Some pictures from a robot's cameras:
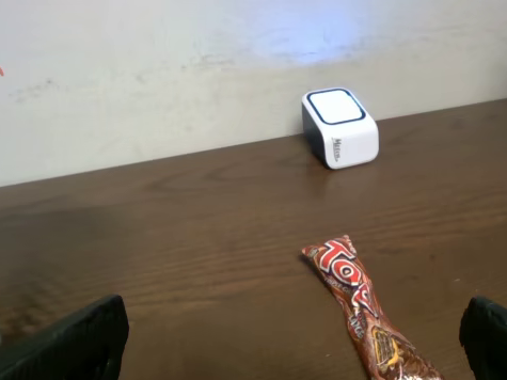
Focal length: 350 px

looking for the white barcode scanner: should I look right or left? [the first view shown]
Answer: Right
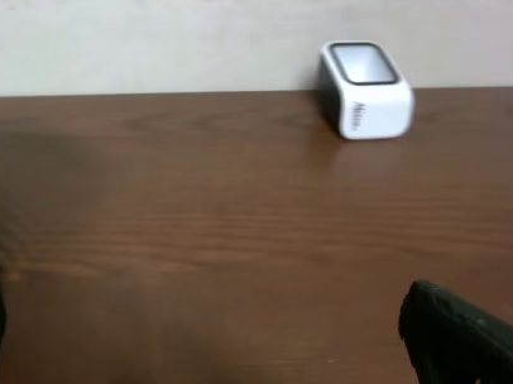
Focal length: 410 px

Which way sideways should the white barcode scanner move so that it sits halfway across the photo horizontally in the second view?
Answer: Left
